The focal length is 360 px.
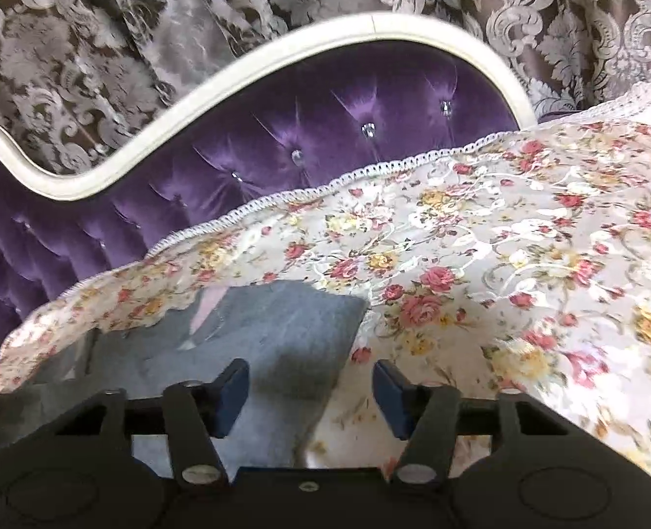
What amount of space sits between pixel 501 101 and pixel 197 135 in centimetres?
40.5

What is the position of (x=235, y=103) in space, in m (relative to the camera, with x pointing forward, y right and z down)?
(0.433, -0.115, -0.210)

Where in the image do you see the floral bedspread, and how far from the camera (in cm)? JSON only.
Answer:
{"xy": [527, 281], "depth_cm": 20.3}

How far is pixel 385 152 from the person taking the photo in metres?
0.43

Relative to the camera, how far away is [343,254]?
30.8 cm

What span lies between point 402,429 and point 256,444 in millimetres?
108

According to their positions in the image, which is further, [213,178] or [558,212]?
[213,178]

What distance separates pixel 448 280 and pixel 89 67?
2.116ft

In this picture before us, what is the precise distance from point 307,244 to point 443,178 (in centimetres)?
14.9

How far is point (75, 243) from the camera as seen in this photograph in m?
0.55

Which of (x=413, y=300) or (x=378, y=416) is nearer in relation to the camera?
(x=378, y=416)

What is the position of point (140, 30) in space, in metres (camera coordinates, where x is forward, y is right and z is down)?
(0.377, -0.249, -0.327)

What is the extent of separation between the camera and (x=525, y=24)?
0.35m

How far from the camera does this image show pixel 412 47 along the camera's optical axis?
15.13 inches

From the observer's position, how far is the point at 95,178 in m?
0.52

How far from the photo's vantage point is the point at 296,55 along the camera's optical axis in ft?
1.33

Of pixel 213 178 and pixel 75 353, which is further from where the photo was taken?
pixel 213 178

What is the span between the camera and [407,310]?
0.23m

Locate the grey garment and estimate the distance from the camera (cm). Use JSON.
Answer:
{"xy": [287, 335], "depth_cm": 23.5}
